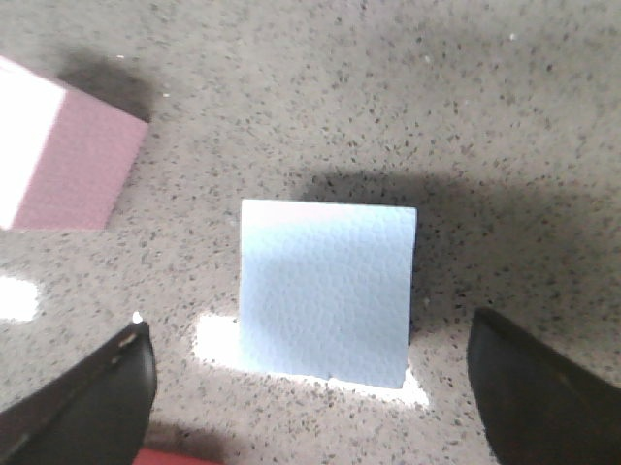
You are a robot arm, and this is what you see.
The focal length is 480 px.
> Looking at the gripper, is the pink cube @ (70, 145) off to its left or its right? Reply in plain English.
To reach the pink cube @ (70, 145), the hand has to go left.
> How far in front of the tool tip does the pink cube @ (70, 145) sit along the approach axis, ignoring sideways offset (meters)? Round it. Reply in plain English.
The pink cube @ (70, 145) lies ahead of the gripper tips, along the gripper axis, by 0.10 m.
